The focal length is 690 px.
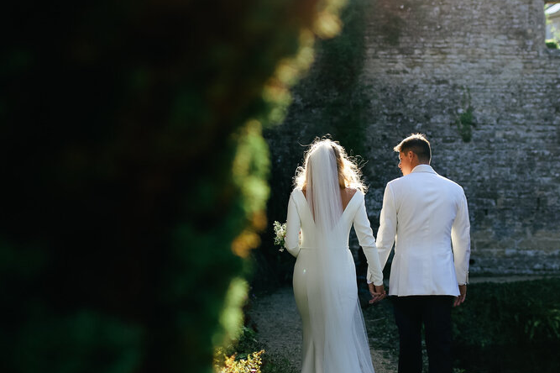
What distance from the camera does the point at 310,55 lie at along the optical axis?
1.50m

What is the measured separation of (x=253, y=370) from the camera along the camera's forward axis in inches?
166

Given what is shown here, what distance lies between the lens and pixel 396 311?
203 inches

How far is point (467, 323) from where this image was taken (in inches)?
352

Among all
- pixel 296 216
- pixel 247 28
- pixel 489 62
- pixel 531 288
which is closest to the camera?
pixel 247 28

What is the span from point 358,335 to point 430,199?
1103 mm

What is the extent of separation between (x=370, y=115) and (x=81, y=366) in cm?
1112

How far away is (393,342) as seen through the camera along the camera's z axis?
25.2ft

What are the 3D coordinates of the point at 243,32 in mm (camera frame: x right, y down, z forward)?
(-63, -268, 1202)

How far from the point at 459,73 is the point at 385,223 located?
7.34 metres

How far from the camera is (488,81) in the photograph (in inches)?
465

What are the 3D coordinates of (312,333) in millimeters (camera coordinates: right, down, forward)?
(227, 995, 4753)

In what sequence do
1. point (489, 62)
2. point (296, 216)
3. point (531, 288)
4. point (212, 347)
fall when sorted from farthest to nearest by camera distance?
point (489, 62) → point (531, 288) → point (296, 216) → point (212, 347)

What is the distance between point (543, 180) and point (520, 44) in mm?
2408

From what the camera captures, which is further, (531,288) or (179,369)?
(531,288)

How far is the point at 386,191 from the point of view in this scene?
17.0 ft

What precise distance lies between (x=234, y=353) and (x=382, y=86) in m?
8.03

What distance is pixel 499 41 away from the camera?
11.8 m

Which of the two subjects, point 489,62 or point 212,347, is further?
point 489,62

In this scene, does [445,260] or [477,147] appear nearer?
[445,260]

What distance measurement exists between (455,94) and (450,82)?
0.22 m

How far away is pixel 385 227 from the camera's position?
526cm

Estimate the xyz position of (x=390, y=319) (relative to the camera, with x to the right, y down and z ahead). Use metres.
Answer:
(1.43, 1.71, 8.91)
